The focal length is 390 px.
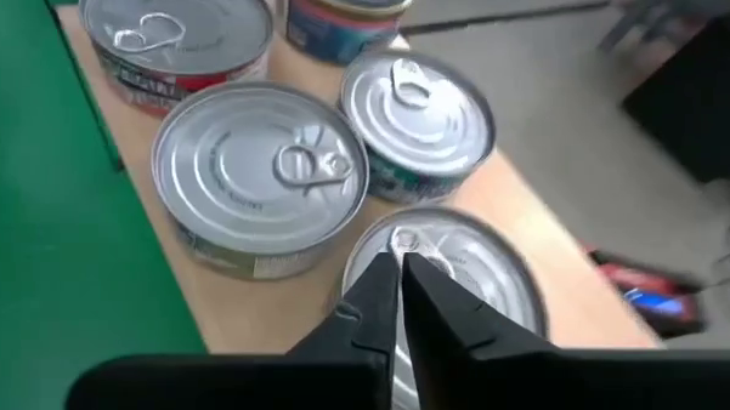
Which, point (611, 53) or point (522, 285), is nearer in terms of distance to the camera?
point (522, 285)

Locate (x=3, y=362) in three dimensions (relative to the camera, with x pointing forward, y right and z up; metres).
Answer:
(0.247, -0.226, -0.098)

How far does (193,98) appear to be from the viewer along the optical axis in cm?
16.5

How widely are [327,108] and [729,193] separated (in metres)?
2.626

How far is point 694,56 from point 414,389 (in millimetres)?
2372

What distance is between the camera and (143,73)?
17.0 centimetres

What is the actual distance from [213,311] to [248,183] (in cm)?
5.2

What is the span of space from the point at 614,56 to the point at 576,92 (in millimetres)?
638

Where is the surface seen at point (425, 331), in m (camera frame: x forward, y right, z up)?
(0.079, 0.012, -0.025)

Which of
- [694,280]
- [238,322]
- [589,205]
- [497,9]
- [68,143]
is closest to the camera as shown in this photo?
[238,322]

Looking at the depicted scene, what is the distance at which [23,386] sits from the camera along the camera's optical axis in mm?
244

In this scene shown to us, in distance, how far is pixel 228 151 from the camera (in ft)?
0.525

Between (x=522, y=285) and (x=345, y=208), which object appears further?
(x=522, y=285)

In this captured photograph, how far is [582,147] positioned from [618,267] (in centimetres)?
103.9

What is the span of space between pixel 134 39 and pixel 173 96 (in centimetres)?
2.9

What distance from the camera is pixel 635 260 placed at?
1.598 metres

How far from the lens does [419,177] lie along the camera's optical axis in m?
0.184

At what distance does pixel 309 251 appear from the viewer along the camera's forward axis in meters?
0.152

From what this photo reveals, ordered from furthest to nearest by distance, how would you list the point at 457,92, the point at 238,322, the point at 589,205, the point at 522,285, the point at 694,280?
the point at 589,205, the point at 694,280, the point at 457,92, the point at 522,285, the point at 238,322

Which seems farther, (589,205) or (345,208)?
(589,205)

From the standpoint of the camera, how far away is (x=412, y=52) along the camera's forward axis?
224mm

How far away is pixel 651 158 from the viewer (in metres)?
1.984

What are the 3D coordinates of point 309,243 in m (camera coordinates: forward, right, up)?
(0.148, -0.021, -0.014)
